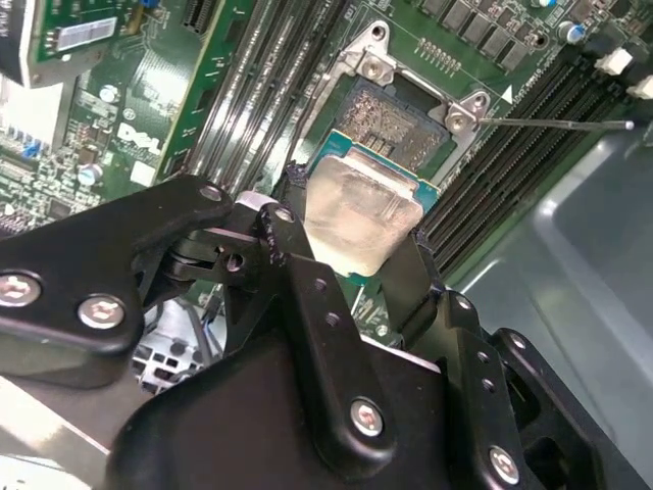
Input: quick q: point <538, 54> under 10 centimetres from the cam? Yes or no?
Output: No
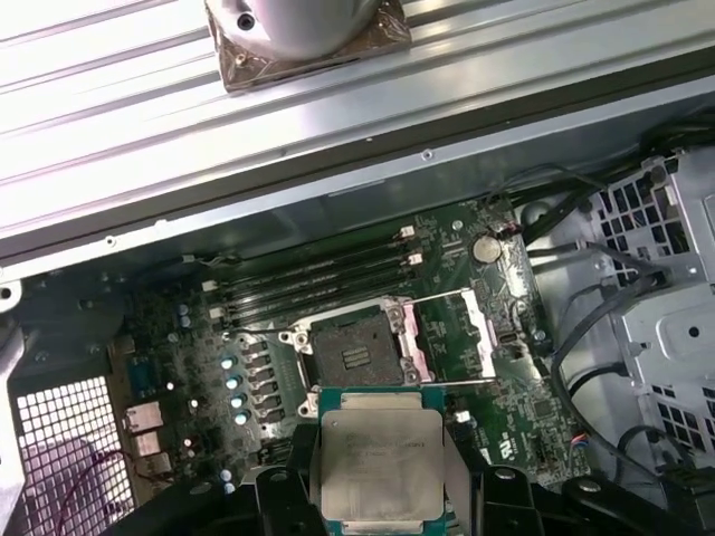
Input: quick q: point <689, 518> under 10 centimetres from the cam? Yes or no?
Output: No
